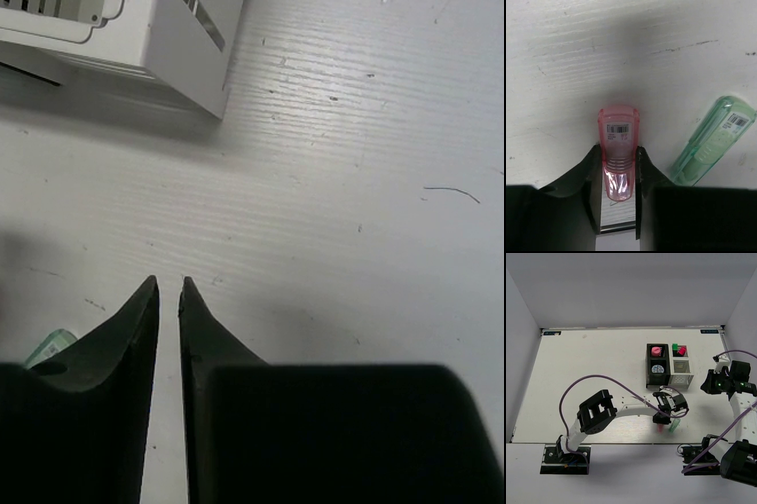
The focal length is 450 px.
**Question:** Tell me the gap between the fingertips and the thin dark scratch at (448, 191).
Options: 17cm | 35cm | 9cm
**Answer:** 17cm

